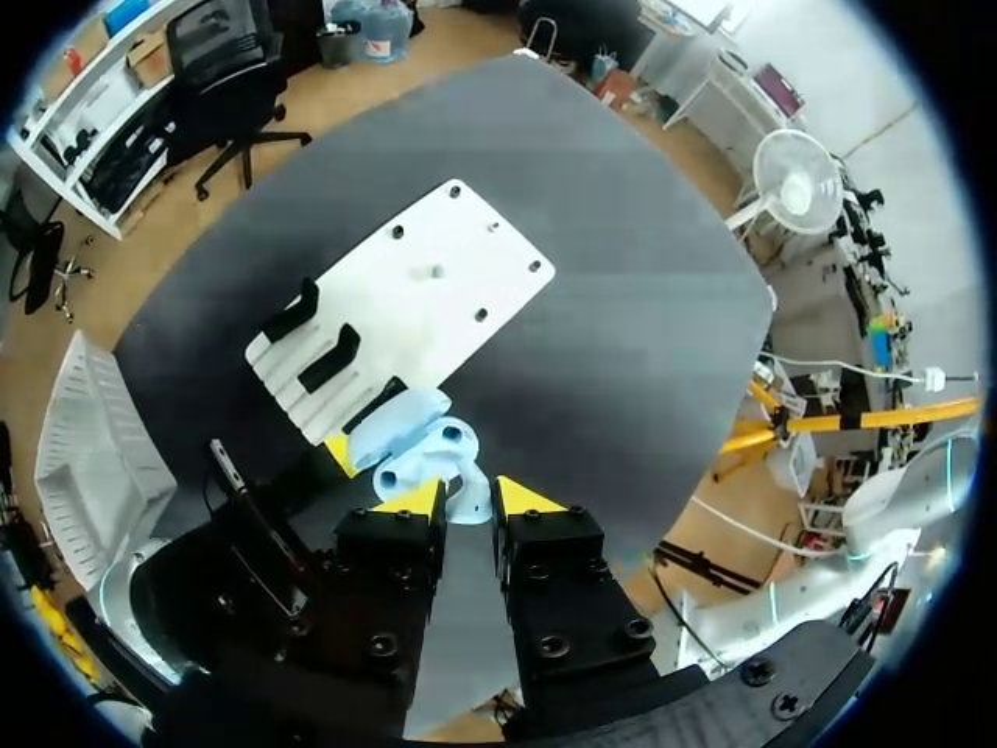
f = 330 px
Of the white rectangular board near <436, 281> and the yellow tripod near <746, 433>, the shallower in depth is the white rectangular board.
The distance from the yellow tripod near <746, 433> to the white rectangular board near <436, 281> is 39.4 inches.
